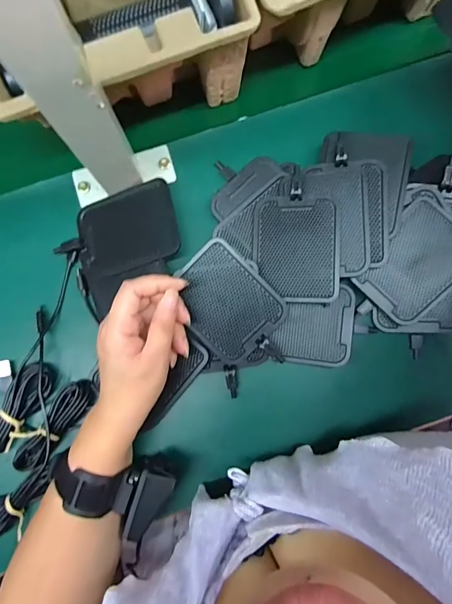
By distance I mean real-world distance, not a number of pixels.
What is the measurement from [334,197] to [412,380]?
19.6cm

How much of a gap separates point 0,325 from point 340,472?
0.365 metres

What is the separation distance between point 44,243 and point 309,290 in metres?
0.291

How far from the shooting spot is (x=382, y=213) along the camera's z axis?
13.85 inches

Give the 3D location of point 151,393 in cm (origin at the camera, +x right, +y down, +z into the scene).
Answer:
(-5.9, 7.2, 30.6)

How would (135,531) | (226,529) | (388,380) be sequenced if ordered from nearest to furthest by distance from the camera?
(226,529)
(135,531)
(388,380)

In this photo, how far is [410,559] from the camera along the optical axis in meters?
0.192

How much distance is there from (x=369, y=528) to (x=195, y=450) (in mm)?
194

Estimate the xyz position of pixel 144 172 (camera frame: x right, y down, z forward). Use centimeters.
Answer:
(-8.2, -13.0, 39.2)

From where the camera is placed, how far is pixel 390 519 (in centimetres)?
21.9

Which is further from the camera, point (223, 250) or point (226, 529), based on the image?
point (223, 250)

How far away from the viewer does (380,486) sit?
24.1 cm

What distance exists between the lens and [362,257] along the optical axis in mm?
351

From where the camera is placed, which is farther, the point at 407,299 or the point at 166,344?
the point at 407,299

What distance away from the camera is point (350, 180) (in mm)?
357

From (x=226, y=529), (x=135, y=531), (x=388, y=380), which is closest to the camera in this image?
(x=226, y=529)

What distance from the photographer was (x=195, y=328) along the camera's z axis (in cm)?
36.0

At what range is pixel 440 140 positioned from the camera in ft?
1.272

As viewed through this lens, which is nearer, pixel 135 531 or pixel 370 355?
pixel 135 531

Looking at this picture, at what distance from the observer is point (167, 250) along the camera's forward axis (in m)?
0.357

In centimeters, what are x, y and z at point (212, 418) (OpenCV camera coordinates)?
(-1.4, 11.7, 39.0)

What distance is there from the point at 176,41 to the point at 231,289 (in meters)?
0.203

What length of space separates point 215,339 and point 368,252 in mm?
161
